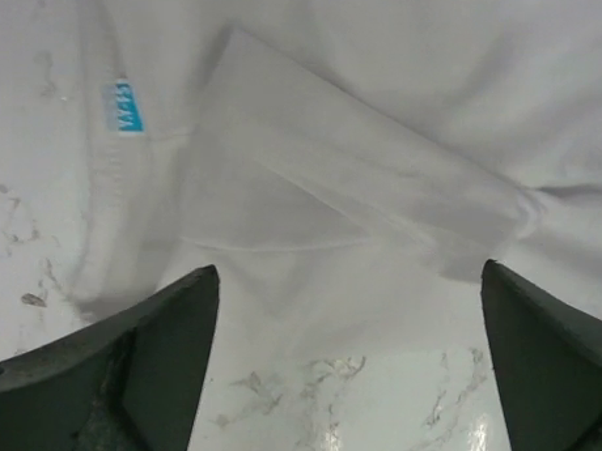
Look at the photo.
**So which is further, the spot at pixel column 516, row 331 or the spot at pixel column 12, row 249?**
The spot at pixel column 12, row 249.

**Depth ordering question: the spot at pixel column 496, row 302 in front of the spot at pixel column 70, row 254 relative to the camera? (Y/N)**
Y.

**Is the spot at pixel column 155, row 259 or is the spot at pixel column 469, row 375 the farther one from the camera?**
The spot at pixel column 469, row 375.

